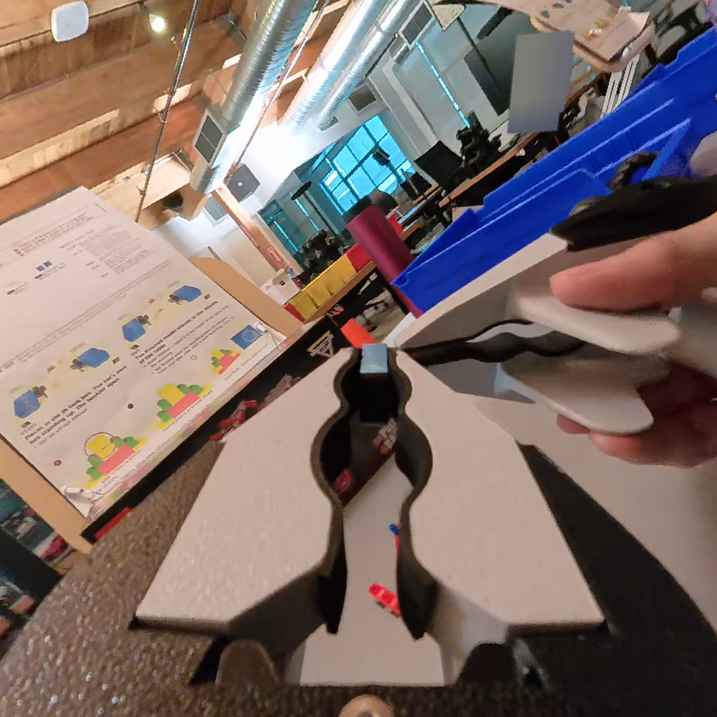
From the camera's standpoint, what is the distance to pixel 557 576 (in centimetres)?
6.6

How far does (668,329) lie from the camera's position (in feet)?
0.421

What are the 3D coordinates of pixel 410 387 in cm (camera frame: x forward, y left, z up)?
(11.5, -1.3, -0.8)

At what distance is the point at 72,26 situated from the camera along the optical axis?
3.301 metres

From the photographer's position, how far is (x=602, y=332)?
131 mm

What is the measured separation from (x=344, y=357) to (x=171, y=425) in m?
0.430

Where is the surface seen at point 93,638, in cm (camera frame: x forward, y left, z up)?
(5.9, 3.5, -3.7)

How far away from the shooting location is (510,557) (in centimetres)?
7.0

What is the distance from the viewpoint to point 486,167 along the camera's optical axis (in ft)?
11.248

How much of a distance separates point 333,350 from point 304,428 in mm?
329

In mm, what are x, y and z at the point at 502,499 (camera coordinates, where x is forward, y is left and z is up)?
(80, -26, -26)

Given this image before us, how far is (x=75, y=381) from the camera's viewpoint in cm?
51.6

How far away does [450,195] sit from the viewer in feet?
11.904

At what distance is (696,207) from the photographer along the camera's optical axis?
15.9 cm
